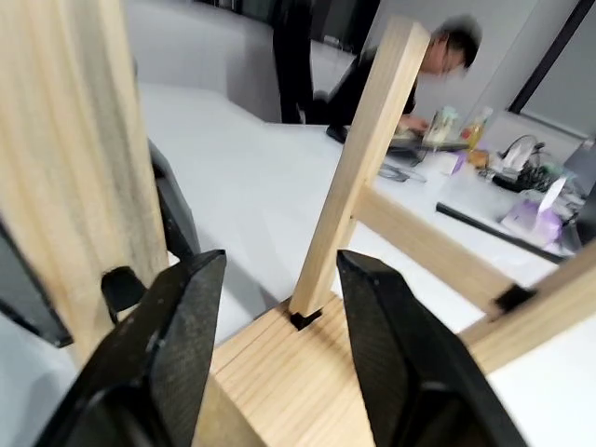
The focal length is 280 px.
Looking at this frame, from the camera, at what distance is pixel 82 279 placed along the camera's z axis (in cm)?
8.1

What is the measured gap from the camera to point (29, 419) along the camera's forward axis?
5.78 inches

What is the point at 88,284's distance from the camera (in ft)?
0.270

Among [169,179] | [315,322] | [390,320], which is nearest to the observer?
[390,320]

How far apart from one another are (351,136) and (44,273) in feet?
0.493

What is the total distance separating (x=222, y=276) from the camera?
0.091 metres

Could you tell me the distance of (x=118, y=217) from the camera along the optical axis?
0.261 ft

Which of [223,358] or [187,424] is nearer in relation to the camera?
[187,424]

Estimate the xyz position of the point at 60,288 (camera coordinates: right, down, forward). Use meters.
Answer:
(-0.064, 0.013, 0.077)

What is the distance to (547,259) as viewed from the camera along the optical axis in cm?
49.7

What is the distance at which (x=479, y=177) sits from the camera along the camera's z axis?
802 millimetres

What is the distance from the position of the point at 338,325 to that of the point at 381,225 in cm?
10.0

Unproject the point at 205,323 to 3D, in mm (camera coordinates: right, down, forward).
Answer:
(-24, 23, 78)

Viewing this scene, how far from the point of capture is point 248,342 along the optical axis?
0.200m

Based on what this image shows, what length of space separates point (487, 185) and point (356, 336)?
33.98 inches

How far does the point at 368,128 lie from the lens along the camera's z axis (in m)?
0.157

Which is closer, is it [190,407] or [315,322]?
[190,407]

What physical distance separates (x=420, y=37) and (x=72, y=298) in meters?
0.185

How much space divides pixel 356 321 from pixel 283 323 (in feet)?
0.478

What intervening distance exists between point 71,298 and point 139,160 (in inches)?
1.73

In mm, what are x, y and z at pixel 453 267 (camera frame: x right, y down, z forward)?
(88, 16, 156)

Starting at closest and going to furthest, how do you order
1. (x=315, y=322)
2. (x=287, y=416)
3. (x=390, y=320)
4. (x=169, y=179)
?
(x=390, y=320) < (x=169, y=179) < (x=287, y=416) < (x=315, y=322)
